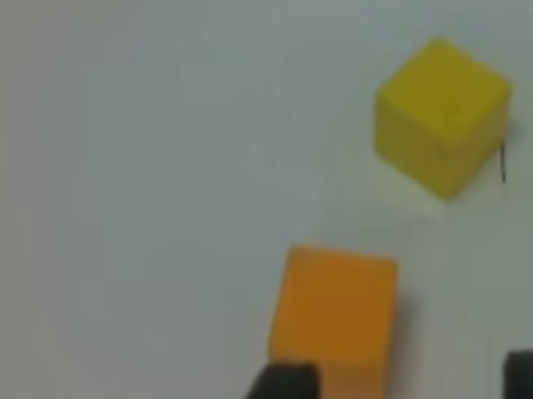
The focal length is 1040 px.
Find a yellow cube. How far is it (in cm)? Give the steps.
Pixel: (441, 116)
Endpoints: (403, 171), (476, 62)
Span in pixels = √((476 − 403)² + (171 − 62)²) = 131 px
True span ≈ 5.4 cm
Depth = focal length × true span ÷ span in pixels = 1040 × 5.4 ÷ 131 = 42.9 cm
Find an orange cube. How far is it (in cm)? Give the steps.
Pixel: (332, 322)
Endpoints: (273, 317), (393, 335)
Span in pixels = √((393 − 273)² + (335 − 317)²) = 121 px
True span ≈ 4.1 cm
Depth = focal length × true span ÷ span in pixels = 1040 × 4.1 ÷ 121 = 35.2 cm
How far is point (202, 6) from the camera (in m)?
0.50
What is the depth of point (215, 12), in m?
0.49
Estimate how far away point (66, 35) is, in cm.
48.4
